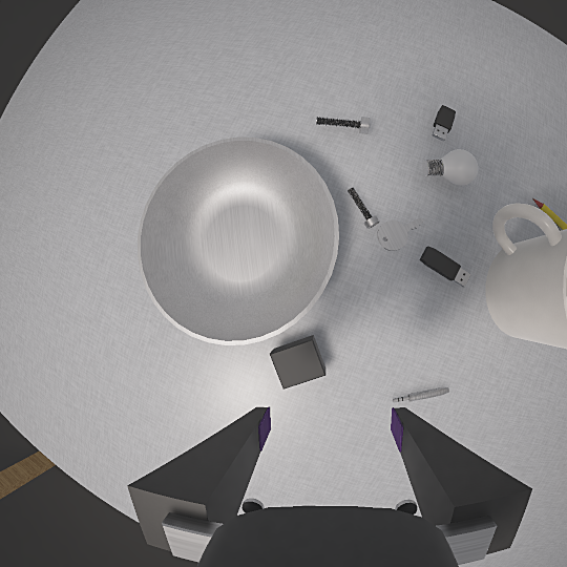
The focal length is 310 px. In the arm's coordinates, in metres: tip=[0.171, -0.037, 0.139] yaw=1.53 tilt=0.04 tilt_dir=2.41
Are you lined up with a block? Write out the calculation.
Block: pixel (298, 362)
Where the gripper would land: (328, 373)
Error right in the picture ≈ -0.022 m
Error up in the picture ≈ 0.014 m
Picture right, in the arm's axes = (cos(yaw), sin(yaw)) = (cos(1.53), sin(1.53)) = (0.041, 0.999)
Picture up, in the arm's axes = (-sin(yaw), cos(yaw)) = (-0.999, 0.041)
Move = error right * picture right + error up * picture up = -0.022 * (0.041, 0.999) + 0.014 * (-0.999, 0.041) = (-0.015, -0.021) m
Goal = tip + move = (0.171, -0.037) + (-0.015, -0.021) = (0.156, -0.058) m
Length of the move = sqrt((-0.015)^2 + (-0.021)^2) = 0.026 m
Lined up (within 0.02 m)? 0.026 >= 0.02, so no
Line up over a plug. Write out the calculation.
Plug: pixel (423, 395)
Where the gripper would land: (328, 373)
Error right in the picture ≈ 0.078 m
Error up in the picture ≈ -0.020 m
Picture right, in the arm's axes = (cos(yaw), sin(yaw)) = (cos(1.53), sin(1.53)) = (0.041, 0.999)
Picture up, in the arm's axes = (-sin(yaw), cos(yaw)) = (-0.999, 0.041)
Move = error right * picture right + error up * picture up = 0.078 * (0.041, 0.999) + (-0.020) * (-0.999, 0.041) = (0.023, 0.077) m
Goal = tip + move = (0.171, -0.037) + (0.023, 0.077) = (0.194, 0.040) m
Length of the move = sqrt(0.023^2 + 0.077^2) = 0.080 m
Lined up already (within 0.02 m)? 0.080 >= 0.02, so no
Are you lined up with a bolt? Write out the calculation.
Bolt: pixel (363, 209)
Where the gripper would land: (328, 373)
Error right in the picture ≈ 0.029 m
Error up in the picture ≈ 0.129 m
Picture right, in the arm's axes = (cos(yaw), sin(yaw)) = (cos(1.53), sin(1.53)) = (0.041, 0.999)
Picture up, in the arm's axes = (-sin(yaw), cos(yaw)) = (-0.999, 0.041)
Move = error right * picture right + error up * picture up = 0.029 * (0.041, 0.999) + 0.129 * (-0.999, 0.041) = (-0.128, 0.034) m
Goal = tip + move = (0.171, -0.037) + (-0.128, 0.034) = (0.043, -0.003) m
Length of the move = sqrt((-0.128)^2 + 0.034^2) = 0.132 m
Lined up (within 0.02 m)? 0.132 >= 0.02, so no
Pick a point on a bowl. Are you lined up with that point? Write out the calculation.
Bowl: pixel (237, 240)
Where the gripper would land: (328, 373)
Error right in the picture ≈ -0.071 m
Error up in the picture ≈ 0.106 m
Picture right, in the arm's axes = (cos(yaw), sin(yaw)) = (cos(1.53), sin(1.53)) = (0.041, 0.999)
Picture up, in the arm's axes = (-sin(yaw), cos(yaw)) = (-0.999, 0.041)
Move = error right * picture right + error up * picture up = -0.071 * (0.041, 0.999) + 0.106 * (-0.999, 0.041) = (-0.109, -0.067) m
Goal = tip + move = (0.171, -0.037) + (-0.109, -0.067) = (0.062, -0.104) m
Length of the move = sqrt((-0.109)^2 + (-0.067)^2) = 0.128 m
Lined up (within 0.02 m)? 0.128 >= 0.02, so no
